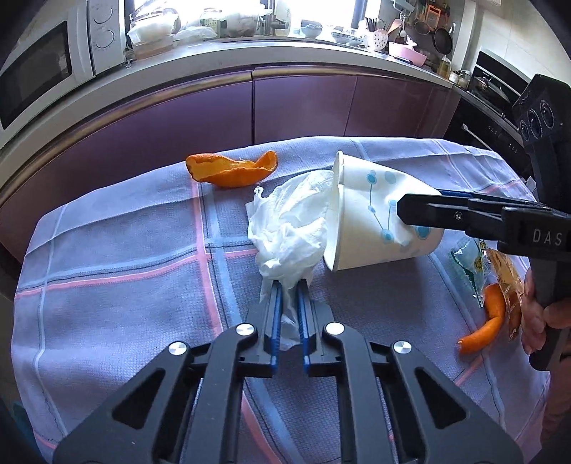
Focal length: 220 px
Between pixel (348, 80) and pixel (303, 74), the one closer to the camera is pixel (303, 74).
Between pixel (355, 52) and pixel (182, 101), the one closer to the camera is pixel (182, 101).
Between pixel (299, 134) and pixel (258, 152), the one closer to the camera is pixel (258, 152).
